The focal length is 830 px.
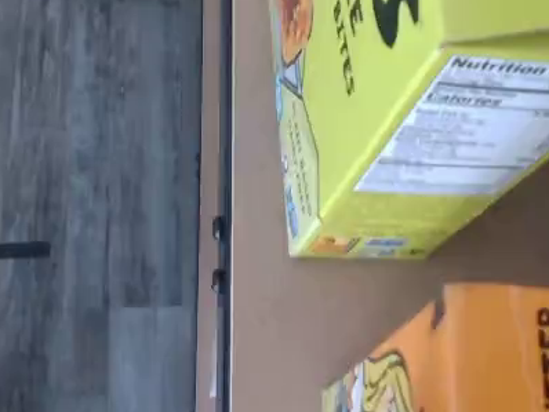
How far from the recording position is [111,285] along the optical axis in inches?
39.10

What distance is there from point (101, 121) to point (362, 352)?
0.837 meters

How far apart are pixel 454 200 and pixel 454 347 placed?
11.2 centimetres

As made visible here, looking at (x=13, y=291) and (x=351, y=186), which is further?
(x=13, y=291)

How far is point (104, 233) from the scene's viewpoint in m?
1.014

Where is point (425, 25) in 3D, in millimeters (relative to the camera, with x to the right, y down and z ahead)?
(29, -34, 156)

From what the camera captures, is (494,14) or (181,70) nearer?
(494,14)

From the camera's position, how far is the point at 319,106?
0.236 m

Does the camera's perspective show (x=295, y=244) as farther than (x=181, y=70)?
No

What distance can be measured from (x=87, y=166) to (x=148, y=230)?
111 millimetres

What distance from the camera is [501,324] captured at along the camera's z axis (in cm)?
12.4

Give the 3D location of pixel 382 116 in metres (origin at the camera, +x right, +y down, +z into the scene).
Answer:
(0.024, -0.020, 0.183)

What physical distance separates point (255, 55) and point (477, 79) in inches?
6.46

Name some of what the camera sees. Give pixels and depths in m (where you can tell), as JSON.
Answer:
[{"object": "lime-green box", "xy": [435, 46], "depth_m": 0.151}, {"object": "orange box", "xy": [544, 411]}]

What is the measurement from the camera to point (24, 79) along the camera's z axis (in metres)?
1.075

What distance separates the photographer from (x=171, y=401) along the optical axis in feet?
3.131

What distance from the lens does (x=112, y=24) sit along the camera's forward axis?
1.109m

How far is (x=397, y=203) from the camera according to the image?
0.232 metres
